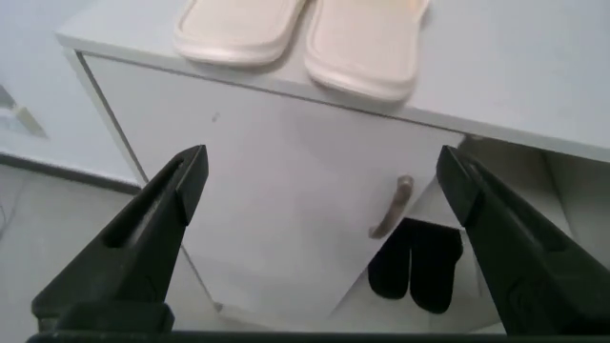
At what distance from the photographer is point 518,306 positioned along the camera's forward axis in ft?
0.26

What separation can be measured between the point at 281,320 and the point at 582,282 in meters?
0.79

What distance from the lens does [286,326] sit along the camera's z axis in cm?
76.0

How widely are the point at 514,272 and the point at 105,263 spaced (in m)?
0.10

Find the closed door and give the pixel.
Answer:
(276,191)

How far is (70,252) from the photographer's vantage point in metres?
0.84

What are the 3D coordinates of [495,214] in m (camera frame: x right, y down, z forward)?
(0.055, 0.012, 0.089)

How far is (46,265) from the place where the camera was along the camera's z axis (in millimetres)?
825

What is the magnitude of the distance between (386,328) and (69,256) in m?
0.84

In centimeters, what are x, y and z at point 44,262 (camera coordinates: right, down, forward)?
(-69.1, 24.3, 82.8)

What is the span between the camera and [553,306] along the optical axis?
67mm

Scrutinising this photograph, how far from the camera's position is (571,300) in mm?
63

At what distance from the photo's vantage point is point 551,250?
0.249 ft

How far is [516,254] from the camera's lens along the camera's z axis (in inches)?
3.14
